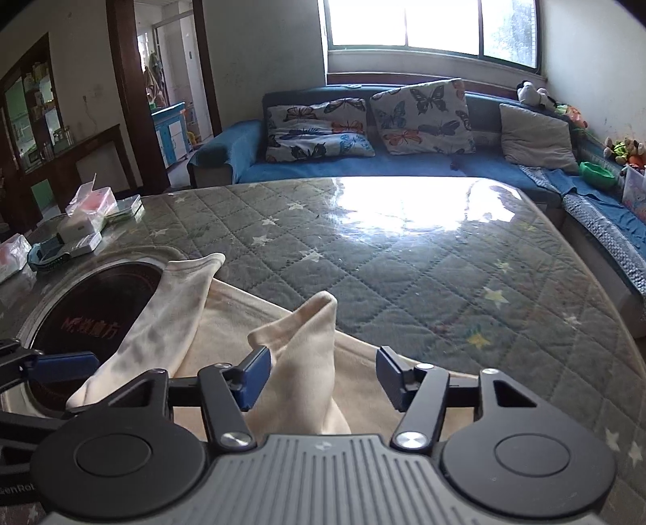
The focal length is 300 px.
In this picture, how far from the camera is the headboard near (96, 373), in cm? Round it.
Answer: No headboard in this image.
does the blue sofa near (403, 165) sit further than 300 cm away from the lens
Answer: No.
